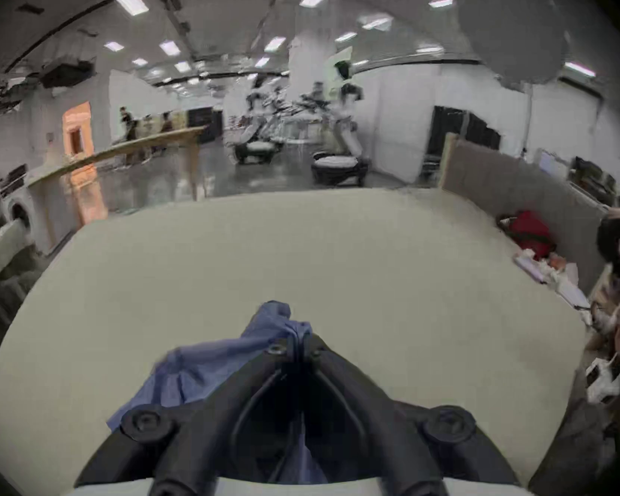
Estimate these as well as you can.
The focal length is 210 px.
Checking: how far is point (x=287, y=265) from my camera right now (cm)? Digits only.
47.5

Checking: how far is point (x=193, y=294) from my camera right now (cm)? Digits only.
37.7

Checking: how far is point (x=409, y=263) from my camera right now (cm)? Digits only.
50.6

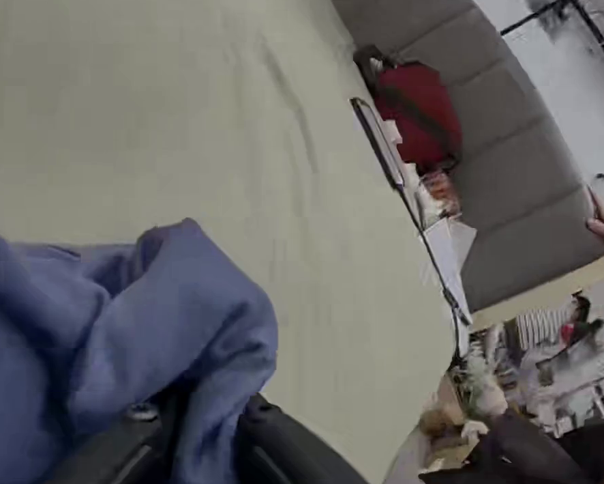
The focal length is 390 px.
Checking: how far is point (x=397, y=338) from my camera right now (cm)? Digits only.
36.1

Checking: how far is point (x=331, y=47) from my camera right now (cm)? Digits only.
67.0

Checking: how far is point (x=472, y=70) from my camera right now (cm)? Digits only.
81.7

